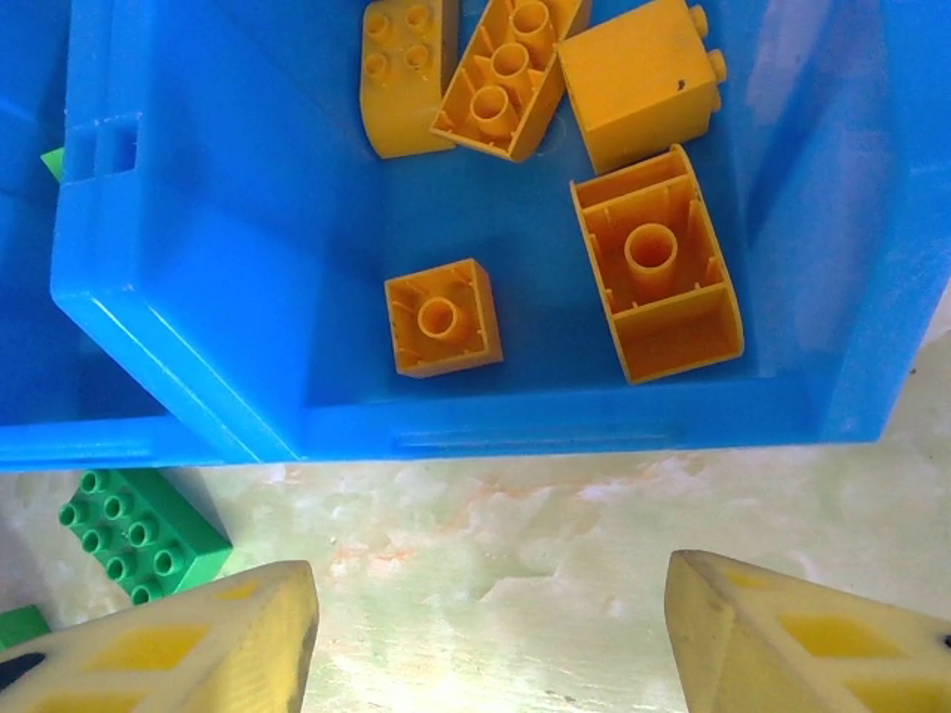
If a horizontal line sweeps up the photo from its bottom edge, which would it touch first, the green lego at x=156, y=548 or the small square orange brick at x=443, y=326? The green lego.
If the camera rolled a half turn around its lens axis, which side of the image would the orange lego at x=669, y=297 be on, left or right? Left.
If the green lego at x=156, y=548 should be pushed toward the small square orange brick at x=443, y=326, do the fingers go on its right or left side in the camera image? Left.
Tap the orange lego at x=669, y=297 on its left side, camera view. Does the orange lego at x=669, y=297 end up closer or farther, relative to the green lego at x=156, y=548? Farther.
The blue tray at x=235, y=226 lands on which side, left or right, if the image is flipped top-to-bottom? Left.
